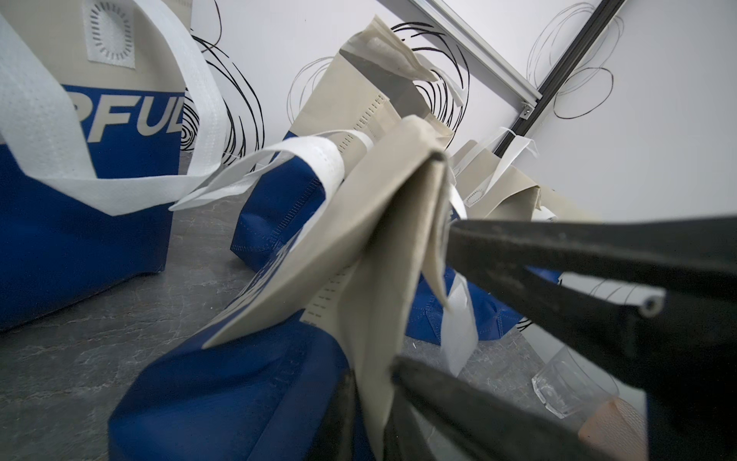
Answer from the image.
Could you estimate how far the point at (x=643, y=146) is from the camera?
51.5 centimetres

What's the range from the camera to the point at (x=272, y=20)?
46.3 centimetres

How far from the camera would you say the point at (x=611, y=37) is?
59.6 centimetres

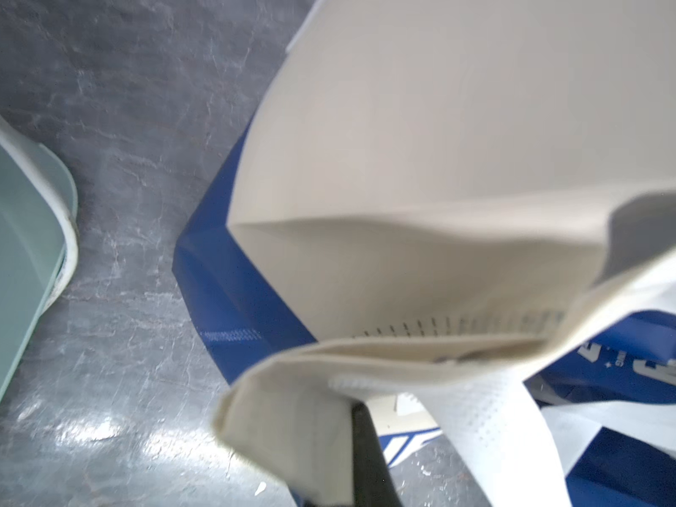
Could you estimate how far the point at (x=180, y=342) is from the camera?
24.8 centimetres

What's the range from the camera to the point at (x=197, y=347)?
25.3 centimetres

How far from the camera would you say the point at (x=104, y=76) is?
23.3 centimetres

